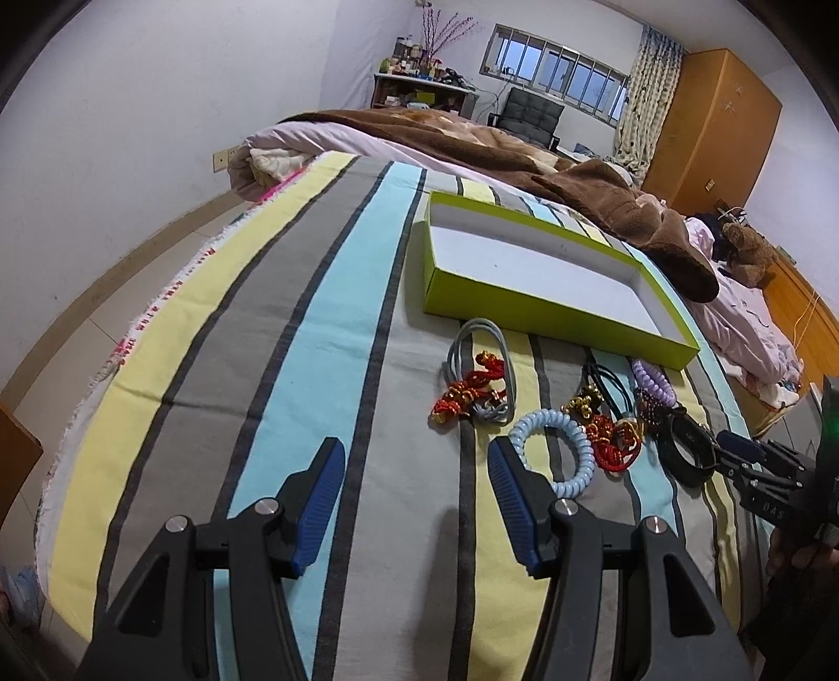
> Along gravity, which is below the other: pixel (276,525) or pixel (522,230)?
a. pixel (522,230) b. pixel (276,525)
a
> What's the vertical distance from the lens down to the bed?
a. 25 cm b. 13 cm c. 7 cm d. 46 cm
b
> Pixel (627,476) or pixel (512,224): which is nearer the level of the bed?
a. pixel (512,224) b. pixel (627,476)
b
